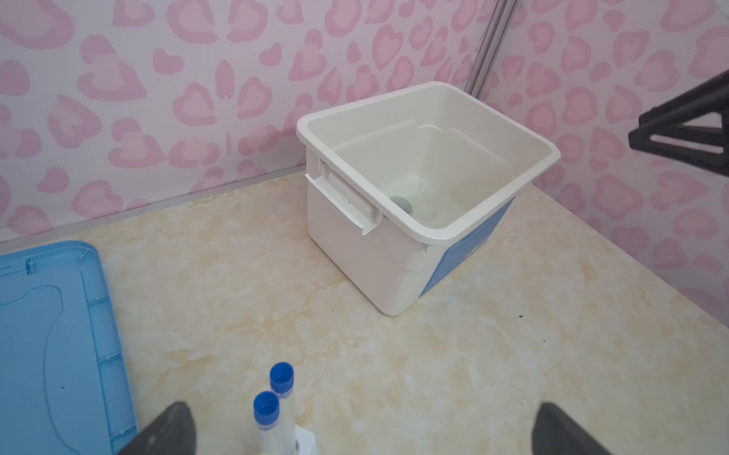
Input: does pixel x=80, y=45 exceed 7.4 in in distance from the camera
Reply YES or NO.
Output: YES.
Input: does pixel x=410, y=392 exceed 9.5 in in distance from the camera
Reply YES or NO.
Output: YES.
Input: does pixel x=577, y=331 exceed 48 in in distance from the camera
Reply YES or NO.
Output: NO.
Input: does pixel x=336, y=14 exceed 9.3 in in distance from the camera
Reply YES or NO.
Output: YES.
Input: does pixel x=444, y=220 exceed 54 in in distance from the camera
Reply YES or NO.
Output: NO.
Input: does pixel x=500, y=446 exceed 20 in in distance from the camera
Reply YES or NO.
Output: NO.
